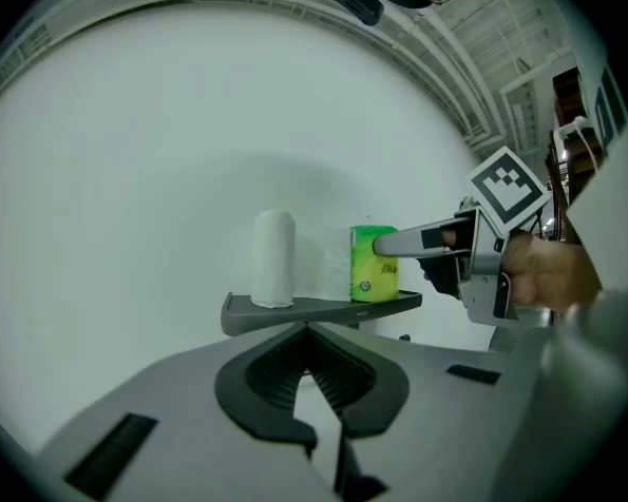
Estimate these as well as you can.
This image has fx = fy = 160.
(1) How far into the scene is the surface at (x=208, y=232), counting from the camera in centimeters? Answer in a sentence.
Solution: The camera is 19.0 centimeters from the surface at (x=208, y=232).
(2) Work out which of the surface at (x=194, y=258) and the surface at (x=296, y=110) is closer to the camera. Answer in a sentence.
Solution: The nearer one is the surface at (x=194, y=258).
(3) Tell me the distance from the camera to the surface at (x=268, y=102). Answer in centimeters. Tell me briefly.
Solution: Close to 23.7 centimeters.
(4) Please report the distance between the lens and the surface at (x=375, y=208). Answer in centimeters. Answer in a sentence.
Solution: I'd estimate 31.1 centimeters.
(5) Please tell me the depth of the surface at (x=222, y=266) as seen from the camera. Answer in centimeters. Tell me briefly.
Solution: Approximately 19.5 centimeters.
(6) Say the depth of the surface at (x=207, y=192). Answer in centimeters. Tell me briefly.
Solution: Close to 19.1 centimeters.
